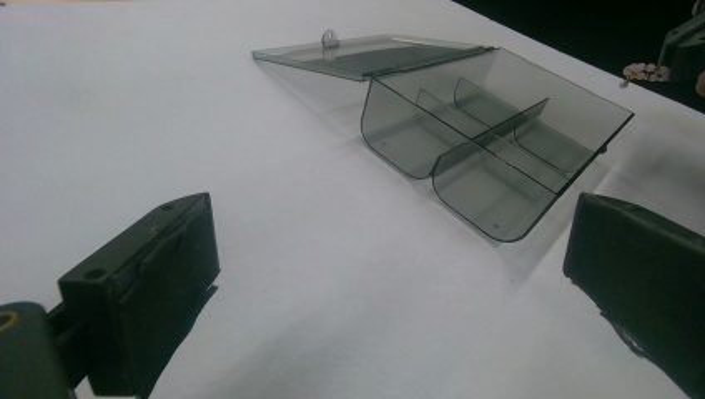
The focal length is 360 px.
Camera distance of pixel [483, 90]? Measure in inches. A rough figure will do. approximately 14 in
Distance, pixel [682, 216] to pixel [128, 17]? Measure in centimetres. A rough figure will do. approximately 47 cm
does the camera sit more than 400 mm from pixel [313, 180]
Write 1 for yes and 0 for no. 0
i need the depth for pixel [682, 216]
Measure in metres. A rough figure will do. approximately 0.27 m
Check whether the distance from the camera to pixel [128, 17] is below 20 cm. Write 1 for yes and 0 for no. 0
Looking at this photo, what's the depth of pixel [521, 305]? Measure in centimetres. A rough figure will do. approximately 17 cm
